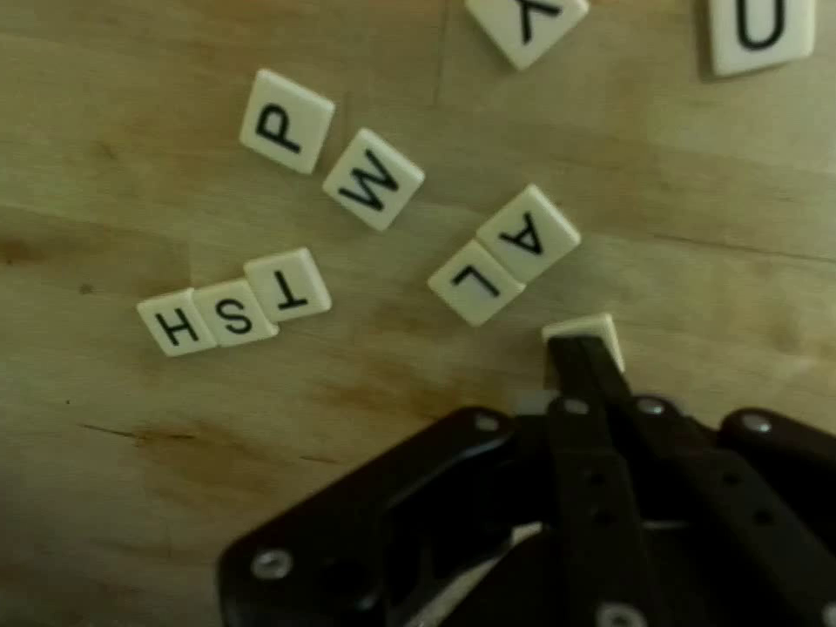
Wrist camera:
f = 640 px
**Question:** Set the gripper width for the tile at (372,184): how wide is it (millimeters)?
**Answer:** 19 mm.

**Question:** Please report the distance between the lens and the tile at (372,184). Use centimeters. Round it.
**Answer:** 15 cm.

